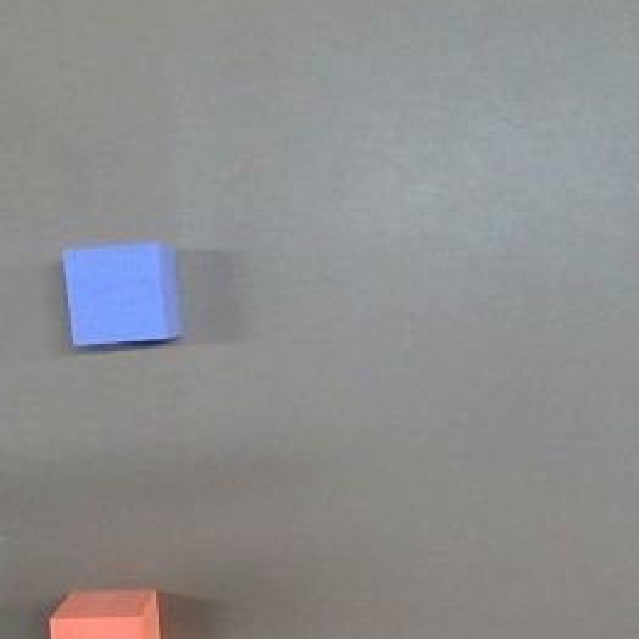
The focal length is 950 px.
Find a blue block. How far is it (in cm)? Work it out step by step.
Location: (123, 289)
Edges: (69, 299), (176, 289)
Apparent span = √((176 - 69)² + (299 - 289)²) = 107 px
Actual span ≈ 6.7 cm
Depth = focal length × actual span / apparent span = 950 × 6.7 / 107 = 59.5 cm
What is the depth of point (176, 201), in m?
0.638
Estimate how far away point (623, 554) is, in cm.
68.2
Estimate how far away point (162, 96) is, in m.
0.626
